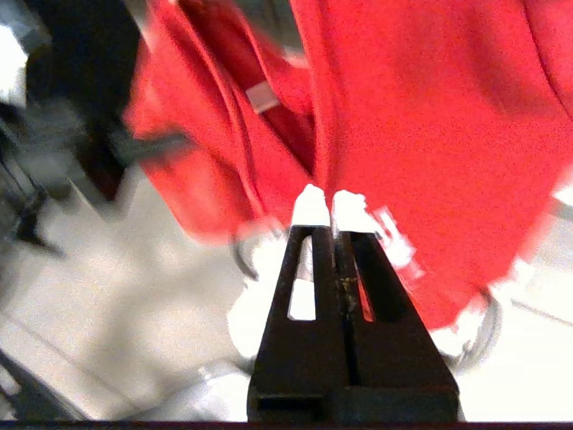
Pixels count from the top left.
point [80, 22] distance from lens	43.4 centimetres
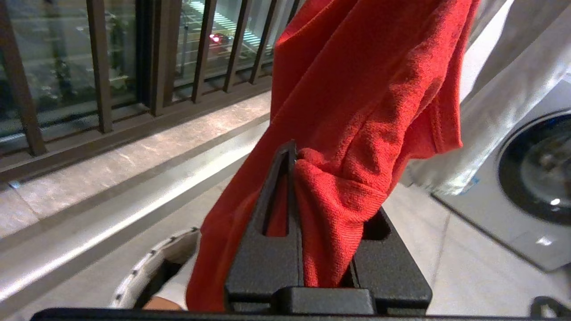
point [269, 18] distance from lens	86.4 centimetres
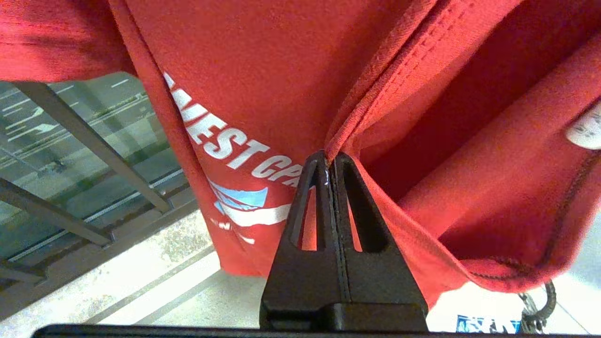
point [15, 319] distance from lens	58.4 centimetres
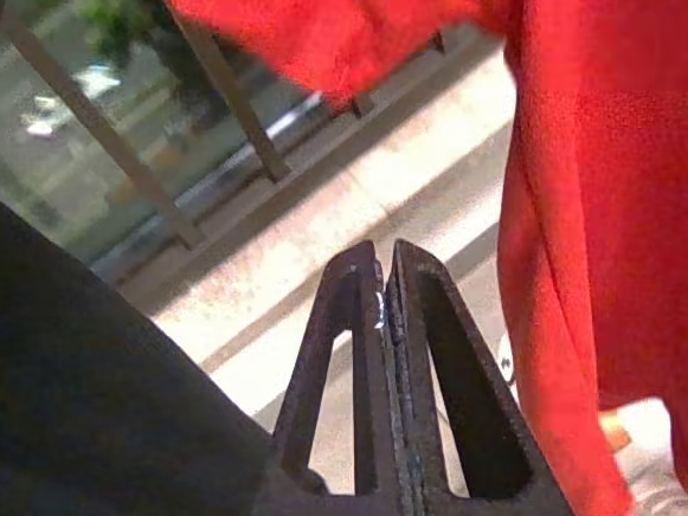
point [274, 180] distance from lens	89.2 centimetres
